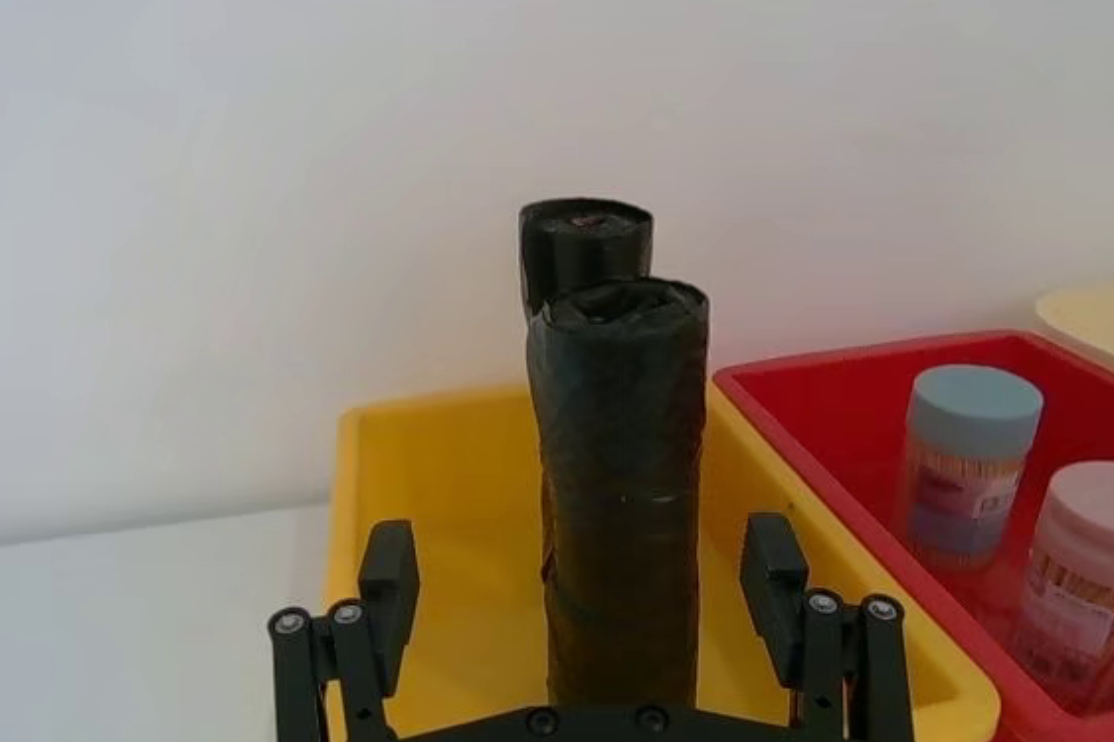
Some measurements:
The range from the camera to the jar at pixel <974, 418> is 30cm.
